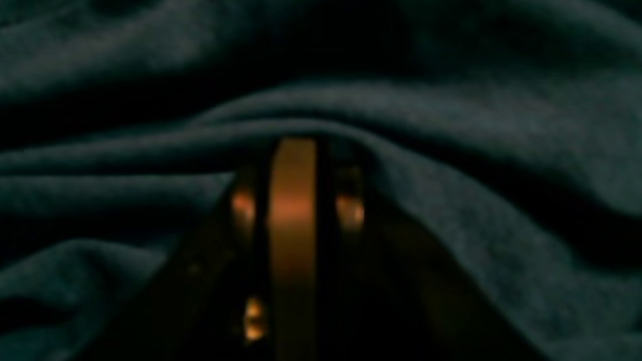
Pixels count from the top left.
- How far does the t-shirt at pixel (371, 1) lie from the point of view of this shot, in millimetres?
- 104 mm
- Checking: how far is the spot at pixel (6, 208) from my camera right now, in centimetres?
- 10.5 cm
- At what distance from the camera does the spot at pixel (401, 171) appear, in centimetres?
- 10.4 cm
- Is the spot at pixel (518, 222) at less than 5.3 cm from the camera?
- no
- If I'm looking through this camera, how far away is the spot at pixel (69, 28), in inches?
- 4.6 in
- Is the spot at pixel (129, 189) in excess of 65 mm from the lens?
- yes
